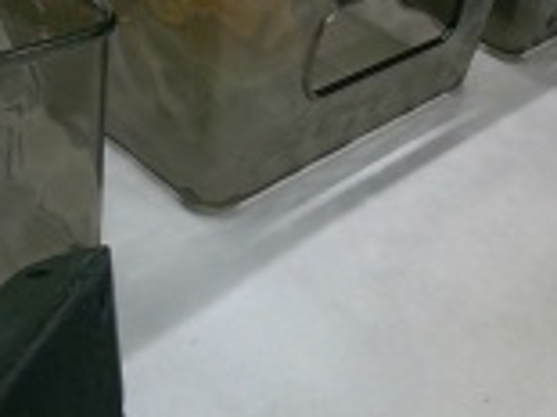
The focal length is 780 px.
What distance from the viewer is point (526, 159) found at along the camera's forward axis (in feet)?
0.961

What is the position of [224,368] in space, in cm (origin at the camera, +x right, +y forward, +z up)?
(-1.3, 19.7, -4.0)

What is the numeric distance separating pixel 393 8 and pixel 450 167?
9.2 cm

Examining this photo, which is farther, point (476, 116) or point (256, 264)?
point (476, 116)

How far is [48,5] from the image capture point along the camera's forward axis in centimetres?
18.2

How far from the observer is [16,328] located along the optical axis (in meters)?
0.078

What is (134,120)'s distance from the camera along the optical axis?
242mm

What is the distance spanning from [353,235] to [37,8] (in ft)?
0.369

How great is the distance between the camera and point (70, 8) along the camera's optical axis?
0.577 ft

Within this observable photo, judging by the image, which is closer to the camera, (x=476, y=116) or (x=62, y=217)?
(x=62, y=217)

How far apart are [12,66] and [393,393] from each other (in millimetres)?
119

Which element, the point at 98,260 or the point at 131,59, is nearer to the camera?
the point at 98,260

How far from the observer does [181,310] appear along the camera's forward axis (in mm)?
209

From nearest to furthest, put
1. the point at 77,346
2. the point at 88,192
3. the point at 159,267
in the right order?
the point at 77,346 → the point at 88,192 → the point at 159,267

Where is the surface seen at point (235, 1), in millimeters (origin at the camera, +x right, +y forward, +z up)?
(-10, 194, 50)

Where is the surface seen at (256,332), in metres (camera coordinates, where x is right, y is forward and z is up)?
(-0.005, 0.207, -0.033)

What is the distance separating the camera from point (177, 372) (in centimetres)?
19.4

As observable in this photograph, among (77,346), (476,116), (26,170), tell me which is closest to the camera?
(77,346)

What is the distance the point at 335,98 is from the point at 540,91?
12.9 centimetres

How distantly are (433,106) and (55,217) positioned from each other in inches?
6.91

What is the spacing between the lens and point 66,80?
0.163 metres

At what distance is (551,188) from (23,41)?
187mm

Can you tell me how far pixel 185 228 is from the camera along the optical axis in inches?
9.20
